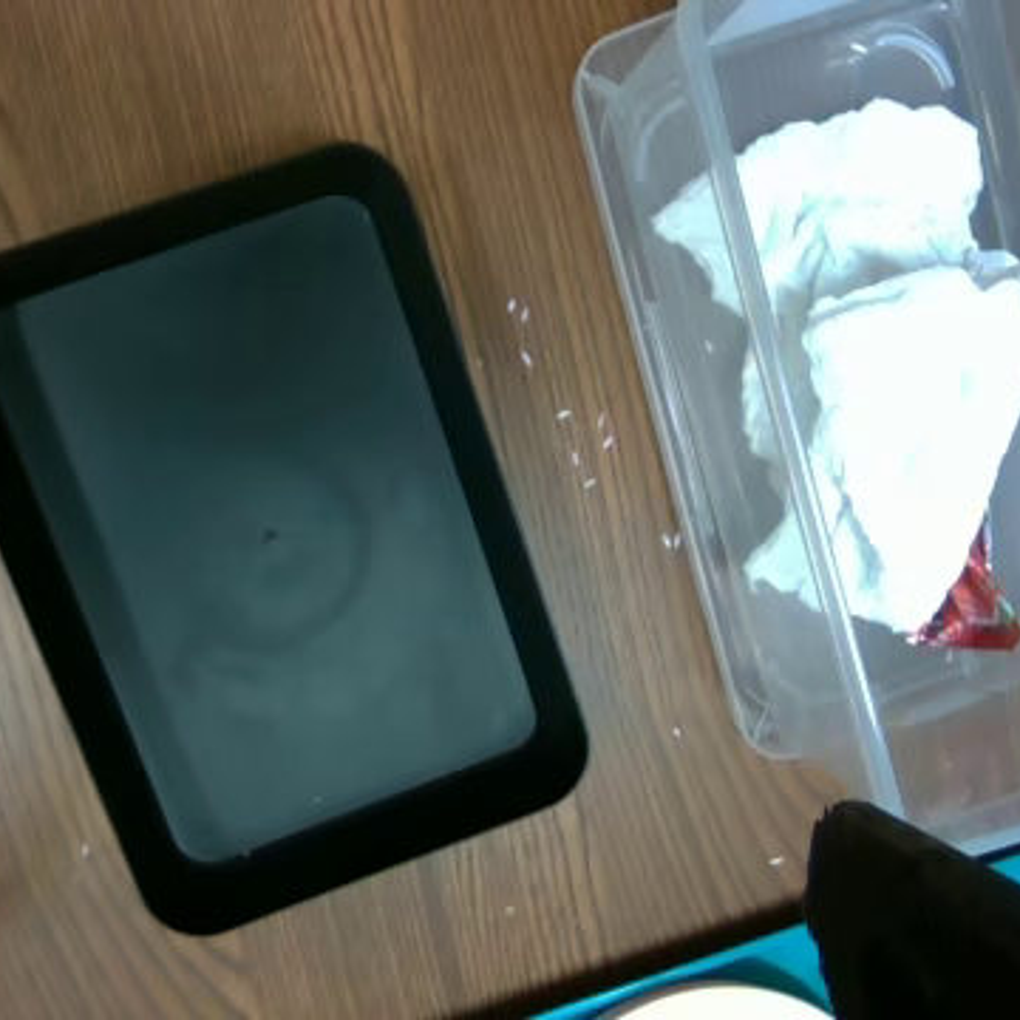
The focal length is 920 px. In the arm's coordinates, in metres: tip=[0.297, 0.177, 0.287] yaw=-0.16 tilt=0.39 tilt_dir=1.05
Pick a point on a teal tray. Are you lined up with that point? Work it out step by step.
Teal tray: at (772, 961)
Where the gripper would land: (271, 528)
Error right in the image ≈ 0.233 m
Error up in the image ≈ -0.205 m
Image right, in the arm's axes = (cos(yaw), sin(yaw)) = (cos(-0.16), sin(-0.16)) = (0.987, -0.159)
Image up, in the arm's axes = (-sin(yaw), cos(yaw)) = (0.159, 0.987)
Move = error right * image right + error up * image up = 0.233 * (0.987, -0.159) + (-0.205) * (0.159, 0.987) = (0.197, -0.239) m
New position = tip + move = (0.297, 0.177) + (0.197, -0.239) = (0.494, -0.062) m
Distance to move = sqrt(0.197^2 + (-0.239)^2) = 0.310 m
Lined up (within 0.02 m)? 0.310 >= 0.02, so no
